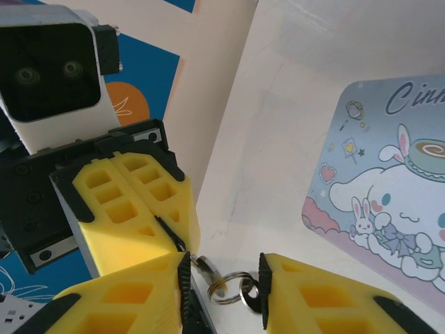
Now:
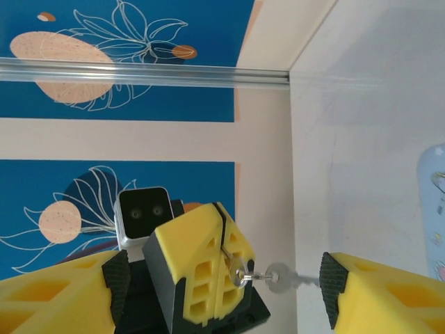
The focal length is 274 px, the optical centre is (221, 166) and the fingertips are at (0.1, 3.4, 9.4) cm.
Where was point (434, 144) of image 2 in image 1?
[360, 80]
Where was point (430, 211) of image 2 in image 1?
[334, 128]
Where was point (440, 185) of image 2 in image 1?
[350, 110]
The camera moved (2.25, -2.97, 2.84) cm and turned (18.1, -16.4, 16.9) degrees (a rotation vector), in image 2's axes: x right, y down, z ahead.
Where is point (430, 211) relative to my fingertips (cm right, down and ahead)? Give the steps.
In image 1: (334, 128)
Lens distortion: small
With the camera's turn undone = (334, 128) rotated by (-18.1, 16.4, -16.9) degrees = (432, 166)
Parallax in y = 166 − 211 = -45 px
Pixels from centre = 166 − 166 = 0 px
Depth = (focal length × move down − pixels from centre × move ahead) / parallax = (274 × (-2.97) − 0 × 2.84) / (-45) = (-813.78 − 0) / (-45) = -813.78 / (-45) = 18.1 cm
Right of the camera ≈ 14.0 cm
Down from the camera ≈ 3.0 cm
Offset = (right, down, depth) − fingertips = (14.0, 3.0, 18.1) − (0.1, 3.4, 9.4) = (13.9, -0.4, 8.7) cm
Is that point where the fingertips would close? no
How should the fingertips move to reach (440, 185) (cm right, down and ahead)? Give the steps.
In image 1: (350, 110)
Lens distortion: small
With the camera's turn undone = (350, 110) rotated by (-18.1, 16.4, -16.9) degrees = (441, 141)
Parallax in y = 141 − 185 = -44 px
Pixels from centre = 141 − 166 = -25 px
Depth = (focal length × move down − pixels from centre × move ahead) / parallax = (274 × (-2.97) − (-25) × 2.84) / (-44) = (-813.78 − (-71)) / (-44) = -742.78 / (-44) = 16.9 cm
Right of the camera ≈ 13.7 cm
Down from the camera ≈ 1.2 cm
Offset = (right, down, depth) − fingertips = (13.7, 1.2, 16.9) − (0.1, 3.4, 9.4) = (13.6, -2.2, 7.5) cm
Is that point where the fingertips would close? no
